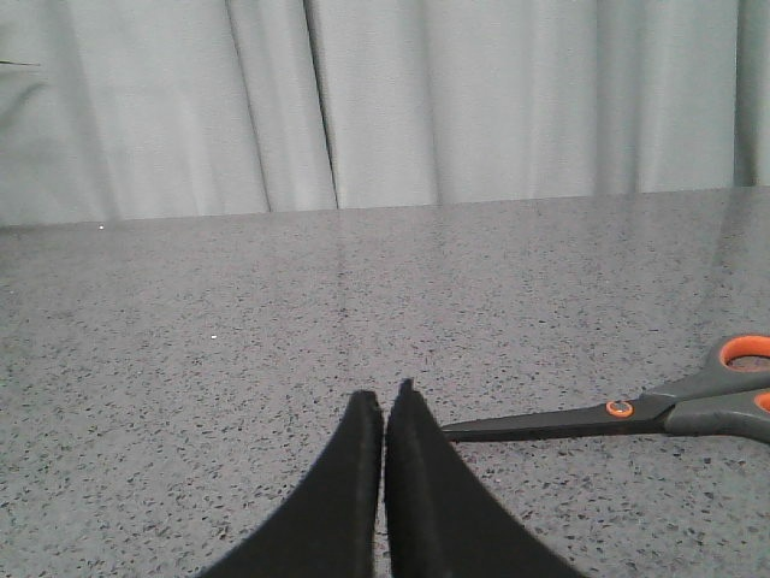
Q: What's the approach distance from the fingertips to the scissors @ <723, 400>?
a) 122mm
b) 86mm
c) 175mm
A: a
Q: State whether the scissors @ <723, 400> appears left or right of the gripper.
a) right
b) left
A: a
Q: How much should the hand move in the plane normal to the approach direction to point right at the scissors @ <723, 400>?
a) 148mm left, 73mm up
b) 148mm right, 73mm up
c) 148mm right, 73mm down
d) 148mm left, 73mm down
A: c
